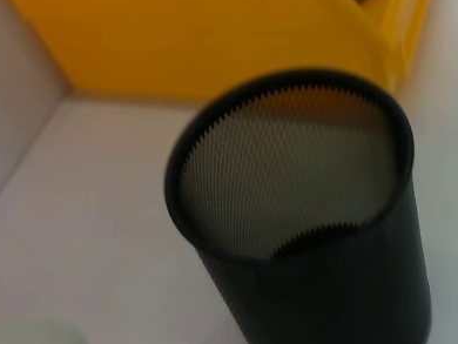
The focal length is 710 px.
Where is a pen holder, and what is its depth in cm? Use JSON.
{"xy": [291, 196], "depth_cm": 29.5}
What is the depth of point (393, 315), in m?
0.255
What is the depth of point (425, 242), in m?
0.322
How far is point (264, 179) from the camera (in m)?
0.283
